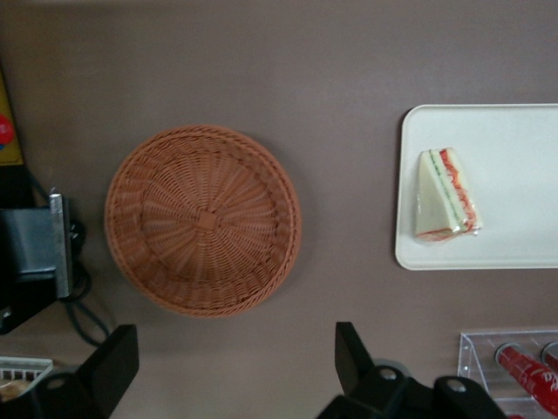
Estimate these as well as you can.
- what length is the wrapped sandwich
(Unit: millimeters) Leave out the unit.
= 141
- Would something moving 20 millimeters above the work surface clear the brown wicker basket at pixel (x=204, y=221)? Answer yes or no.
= no
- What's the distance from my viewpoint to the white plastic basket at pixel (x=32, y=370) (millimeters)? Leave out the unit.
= 598
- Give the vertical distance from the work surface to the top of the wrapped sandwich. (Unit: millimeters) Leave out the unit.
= 69
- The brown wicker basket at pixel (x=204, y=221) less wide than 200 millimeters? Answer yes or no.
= no
